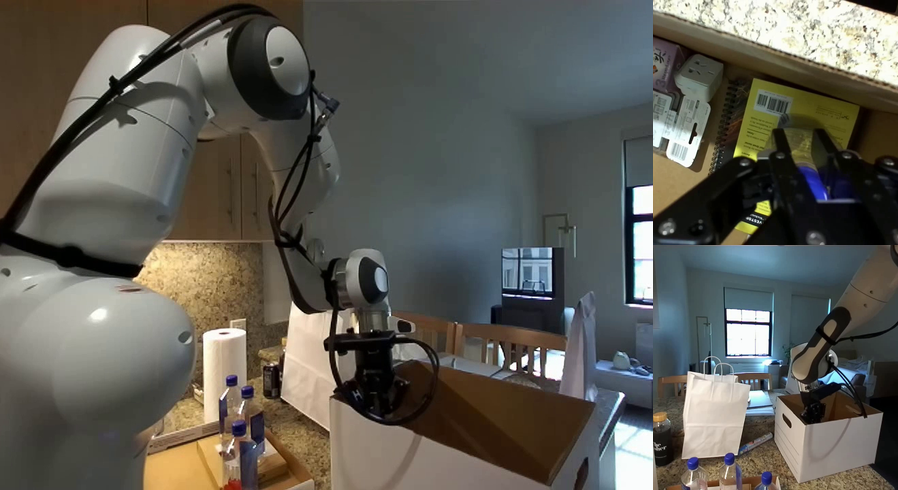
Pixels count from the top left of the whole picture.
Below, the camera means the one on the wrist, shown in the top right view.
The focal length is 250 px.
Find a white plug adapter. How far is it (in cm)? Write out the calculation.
Pixel: (699, 76)
Edge pixels: (679, 69), (719, 85)
Size in pixels = sqrt((719 - 679)^2 + (85 - 69)^2) = 43 px
Actual size: about 5.7 cm
Depth = focal length * actual size / size in pixels = 250 * 5.7 / 43 = 33.1 cm
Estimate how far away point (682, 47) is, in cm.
32.6
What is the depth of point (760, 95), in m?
0.328
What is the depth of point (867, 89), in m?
0.127
